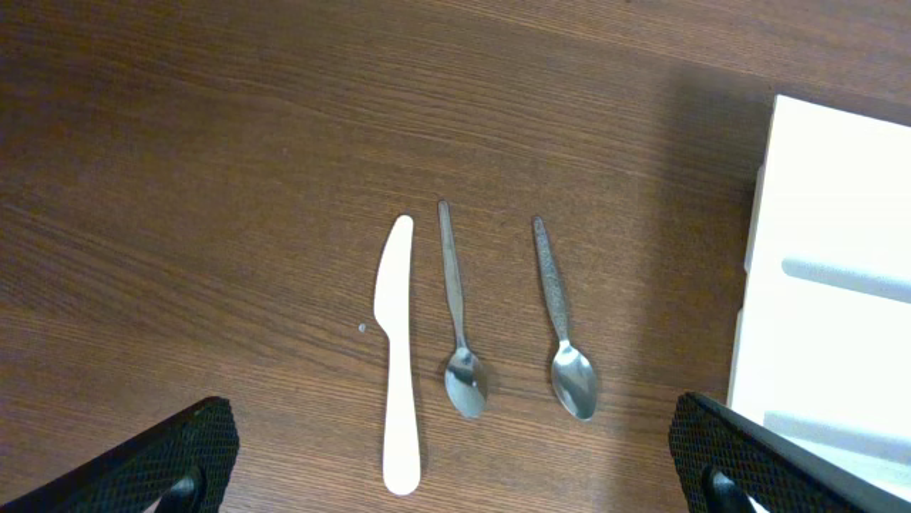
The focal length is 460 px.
Prompt: In the picture, is the steel spoon seen at [574, 378] further left or further right than the white knife seen at [390, 297]?
Response: right

Prompt: In this photo, would you say the steel spoon seen at [574, 378] is down or up from the white knife seen at [390, 297]?
Response: down

